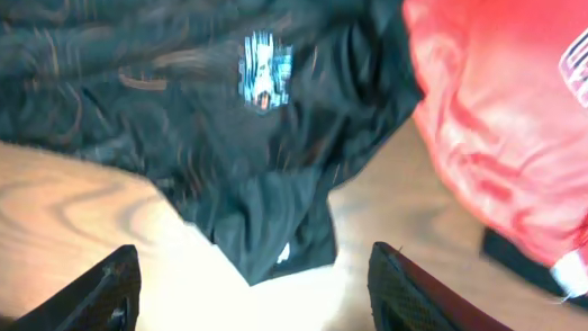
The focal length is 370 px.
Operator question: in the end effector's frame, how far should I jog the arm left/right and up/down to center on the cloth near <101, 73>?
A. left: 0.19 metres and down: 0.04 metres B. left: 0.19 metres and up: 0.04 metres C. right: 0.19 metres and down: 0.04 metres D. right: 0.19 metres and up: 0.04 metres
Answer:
A
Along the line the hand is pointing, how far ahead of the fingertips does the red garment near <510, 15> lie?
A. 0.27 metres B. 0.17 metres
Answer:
A
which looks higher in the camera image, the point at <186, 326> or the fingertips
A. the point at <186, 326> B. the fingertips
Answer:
B
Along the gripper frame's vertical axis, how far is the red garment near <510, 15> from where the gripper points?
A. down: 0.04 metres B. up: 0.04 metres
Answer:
B
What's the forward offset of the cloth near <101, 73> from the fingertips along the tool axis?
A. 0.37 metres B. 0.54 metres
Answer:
A
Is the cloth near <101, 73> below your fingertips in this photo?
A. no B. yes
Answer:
A
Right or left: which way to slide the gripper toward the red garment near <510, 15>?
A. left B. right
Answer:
B
